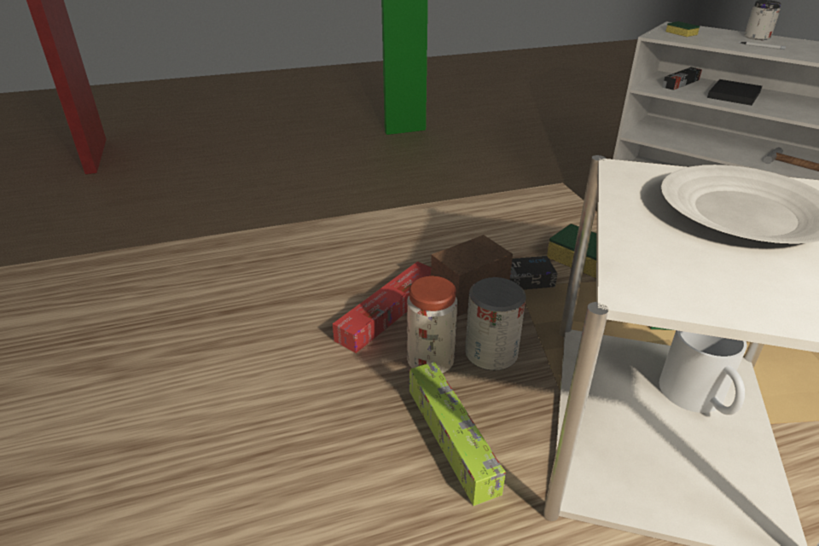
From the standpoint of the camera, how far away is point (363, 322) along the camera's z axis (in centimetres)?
84.2

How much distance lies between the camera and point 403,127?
3.684 metres

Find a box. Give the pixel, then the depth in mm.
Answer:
(471, 266), 883 mm

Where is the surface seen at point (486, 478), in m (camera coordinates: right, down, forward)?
(0.081, 0.215, 0.621)

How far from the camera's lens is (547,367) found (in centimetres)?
81.8

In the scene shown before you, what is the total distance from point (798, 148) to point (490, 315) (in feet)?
6.416

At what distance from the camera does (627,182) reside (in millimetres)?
662

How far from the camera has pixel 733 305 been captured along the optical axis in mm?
476

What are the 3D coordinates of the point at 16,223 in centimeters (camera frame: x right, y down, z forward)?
(-183.7, -22.9, 276.7)

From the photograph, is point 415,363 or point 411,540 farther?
point 415,363

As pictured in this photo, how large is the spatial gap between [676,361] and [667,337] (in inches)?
5.94

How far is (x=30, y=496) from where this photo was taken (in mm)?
651

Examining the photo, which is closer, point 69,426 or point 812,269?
point 812,269

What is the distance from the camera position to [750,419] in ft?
2.384

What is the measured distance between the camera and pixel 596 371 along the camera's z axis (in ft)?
2.609

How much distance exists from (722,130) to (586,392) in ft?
7.032

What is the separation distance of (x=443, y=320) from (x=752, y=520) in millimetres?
393

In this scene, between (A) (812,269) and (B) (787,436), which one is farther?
(B) (787,436)
